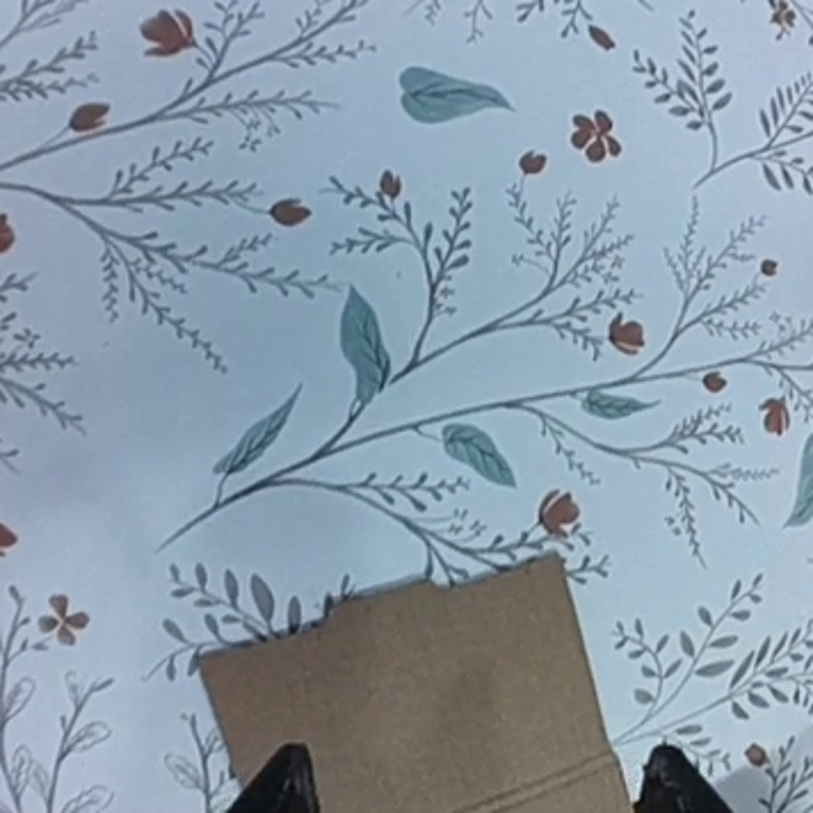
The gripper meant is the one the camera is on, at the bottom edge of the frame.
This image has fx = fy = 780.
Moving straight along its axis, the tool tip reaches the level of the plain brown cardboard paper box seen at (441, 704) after 7.3 cm.
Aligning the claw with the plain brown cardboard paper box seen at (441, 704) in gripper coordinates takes 1.0 cm to the left and 6.5 cm down.
